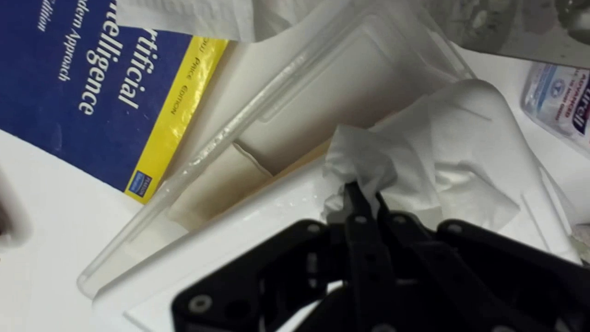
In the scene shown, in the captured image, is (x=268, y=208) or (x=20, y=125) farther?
(x=20, y=125)

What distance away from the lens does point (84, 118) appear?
27.9 centimetres

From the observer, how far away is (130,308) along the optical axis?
0.265 m

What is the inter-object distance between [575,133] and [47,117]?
399 mm

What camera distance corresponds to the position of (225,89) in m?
0.296

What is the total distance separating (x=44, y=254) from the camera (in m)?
0.420

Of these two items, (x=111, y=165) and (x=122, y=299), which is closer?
(x=122, y=299)

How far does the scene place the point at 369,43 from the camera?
27.5 centimetres

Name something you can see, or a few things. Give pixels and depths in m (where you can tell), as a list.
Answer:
- white lid (221, 245): 0.230 m
- clear bottle (558, 97)
- blue textbook (88, 82): 0.265 m
- clear lunchbox (216, 143)
- crumpled white tissue (410, 175): 0.161 m

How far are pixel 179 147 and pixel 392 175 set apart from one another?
8.91 inches

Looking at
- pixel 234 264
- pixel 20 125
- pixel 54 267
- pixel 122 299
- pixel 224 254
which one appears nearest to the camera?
pixel 234 264

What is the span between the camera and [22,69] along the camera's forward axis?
0.864 feet

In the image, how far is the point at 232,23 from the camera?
234 millimetres

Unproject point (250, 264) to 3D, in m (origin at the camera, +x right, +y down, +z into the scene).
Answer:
(-0.014, 0.029, 0.100)

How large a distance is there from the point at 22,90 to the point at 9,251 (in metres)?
0.267

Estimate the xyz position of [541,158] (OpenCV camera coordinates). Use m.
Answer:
(0.229, -0.007, 0.318)

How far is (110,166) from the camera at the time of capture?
0.297 meters

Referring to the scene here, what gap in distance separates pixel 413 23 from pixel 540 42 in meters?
0.127
